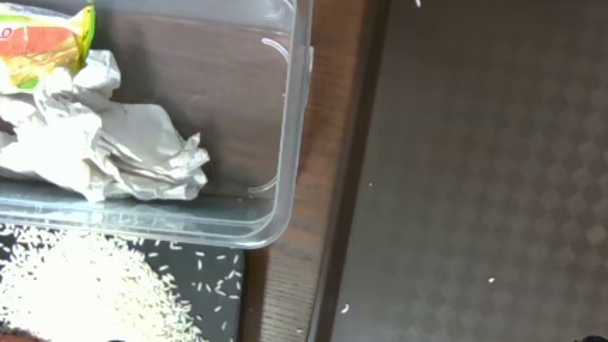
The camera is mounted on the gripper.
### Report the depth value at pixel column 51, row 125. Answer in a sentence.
Along the camera's viewing axis, pixel column 51, row 125 is 10.8 inches out.

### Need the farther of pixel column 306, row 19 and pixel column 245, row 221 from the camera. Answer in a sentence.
Checking pixel column 306, row 19 against pixel column 245, row 221, the farther from the camera turns out to be pixel column 245, row 221.

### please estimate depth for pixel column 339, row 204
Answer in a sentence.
Looking through the camera, pixel column 339, row 204 is about 12.0 inches away.

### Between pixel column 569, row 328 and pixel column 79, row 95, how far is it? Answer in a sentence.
Taking depth into account, pixel column 79, row 95 and pixel column 569, row 328 are 13.5 inches apart.

